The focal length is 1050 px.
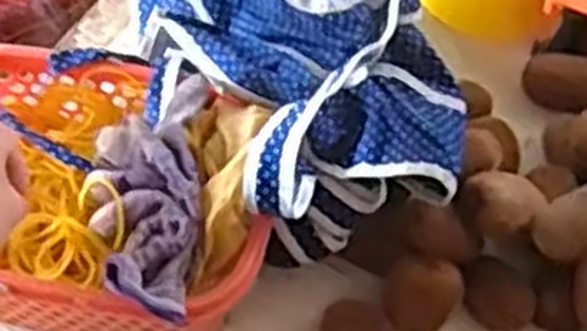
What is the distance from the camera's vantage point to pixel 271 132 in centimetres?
61.8

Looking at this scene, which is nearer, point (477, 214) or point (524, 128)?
point (477, 214)

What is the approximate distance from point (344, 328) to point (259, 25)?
0.22 m

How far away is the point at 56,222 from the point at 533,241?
1.036ft

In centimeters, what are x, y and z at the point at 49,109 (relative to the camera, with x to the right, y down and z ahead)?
(-17.2, -4.0, 73.2)

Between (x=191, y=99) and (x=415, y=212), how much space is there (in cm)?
18.0

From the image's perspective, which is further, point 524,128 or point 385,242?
point 524,128

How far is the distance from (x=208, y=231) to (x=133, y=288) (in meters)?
0.06

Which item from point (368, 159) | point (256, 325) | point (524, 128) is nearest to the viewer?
point (368, 159)

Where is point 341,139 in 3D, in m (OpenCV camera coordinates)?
(0.030, -0.016, 0.678)

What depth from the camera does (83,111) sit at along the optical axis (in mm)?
730

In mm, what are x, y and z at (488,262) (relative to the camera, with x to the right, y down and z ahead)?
(132, 67, 733)

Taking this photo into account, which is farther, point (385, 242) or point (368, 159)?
point (385, 242)

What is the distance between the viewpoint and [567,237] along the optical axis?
2.317 ft

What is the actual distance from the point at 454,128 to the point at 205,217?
178mm

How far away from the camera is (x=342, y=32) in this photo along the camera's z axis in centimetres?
70.4

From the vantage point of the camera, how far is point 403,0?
72.6cm

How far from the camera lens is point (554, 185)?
0.77 m

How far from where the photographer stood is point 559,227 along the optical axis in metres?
0.71

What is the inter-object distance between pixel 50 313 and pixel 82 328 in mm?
23

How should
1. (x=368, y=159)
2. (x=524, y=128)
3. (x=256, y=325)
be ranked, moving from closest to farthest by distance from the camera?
1. (x=368, y=159)
2. (x=256, y=325)
3. (x=524, y=128)

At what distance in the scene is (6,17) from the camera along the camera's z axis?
1.70 meters

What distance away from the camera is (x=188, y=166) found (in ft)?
2.07
